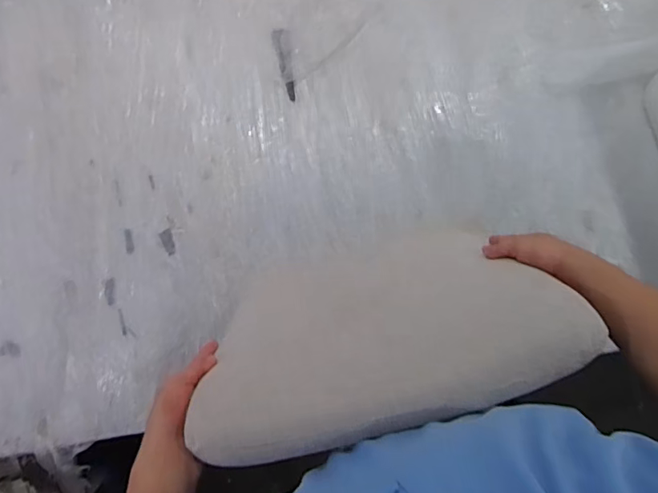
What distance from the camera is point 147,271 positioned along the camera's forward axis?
95.0cm

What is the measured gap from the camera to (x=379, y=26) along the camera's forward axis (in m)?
0.974

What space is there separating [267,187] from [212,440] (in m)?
0.550

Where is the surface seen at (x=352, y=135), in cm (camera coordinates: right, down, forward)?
(4.3, -20.7, 94.8)

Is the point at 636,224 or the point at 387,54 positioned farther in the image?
the point at 387,54

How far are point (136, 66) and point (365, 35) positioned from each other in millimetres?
465

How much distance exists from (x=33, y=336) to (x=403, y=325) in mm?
761

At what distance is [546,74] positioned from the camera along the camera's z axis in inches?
36.65

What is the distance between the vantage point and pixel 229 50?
1.008m

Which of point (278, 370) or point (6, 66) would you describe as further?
point (6, 66)

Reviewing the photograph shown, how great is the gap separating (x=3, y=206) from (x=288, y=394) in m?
0.828

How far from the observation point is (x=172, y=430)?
543mm

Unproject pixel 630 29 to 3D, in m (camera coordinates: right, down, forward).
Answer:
(0.547, -0.395, 0.920)

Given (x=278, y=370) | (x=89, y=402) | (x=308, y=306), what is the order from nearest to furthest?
(x=278, y=370) < (x=308, y=306) < (x=89, y=402)

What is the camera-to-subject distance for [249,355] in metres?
0.601

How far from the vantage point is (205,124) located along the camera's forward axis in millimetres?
994

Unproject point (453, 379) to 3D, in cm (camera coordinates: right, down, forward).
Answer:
(11.7, 12.5, 47.7)

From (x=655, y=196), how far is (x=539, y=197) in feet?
0.580

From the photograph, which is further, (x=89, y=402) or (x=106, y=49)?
(x=106, y=49)

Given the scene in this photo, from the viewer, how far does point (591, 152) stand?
0.876 m

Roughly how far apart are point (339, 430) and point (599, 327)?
27.1 cm

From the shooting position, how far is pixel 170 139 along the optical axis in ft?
3.268

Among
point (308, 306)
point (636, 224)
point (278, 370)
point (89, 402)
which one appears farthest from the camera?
point (89, 402)
